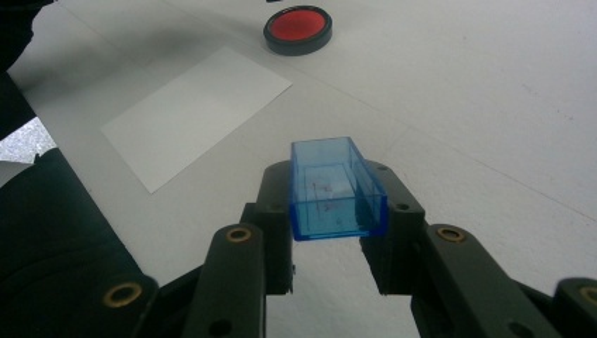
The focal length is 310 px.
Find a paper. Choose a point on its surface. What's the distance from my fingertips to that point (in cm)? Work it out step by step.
Where the fingertips would meet: at (322, 186), depth ≈ 11.2 cm
Paper: at (175, 124), depth ≈ 26.5 cm
Forward = object depth - fingertip depth = 26.5 - 11.2 = 15.3 cm
Right of the fingertips ≈ -11.5 cm
Down from the fingertips ≈ -4.4 cm
Straight-line distance = √(forward² + right² + down²) = √(15.3² + (-11.5)² + (-4.4)²) = 19.6 cm
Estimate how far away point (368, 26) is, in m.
0.307
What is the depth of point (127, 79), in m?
0.313
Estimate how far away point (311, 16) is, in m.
0.310
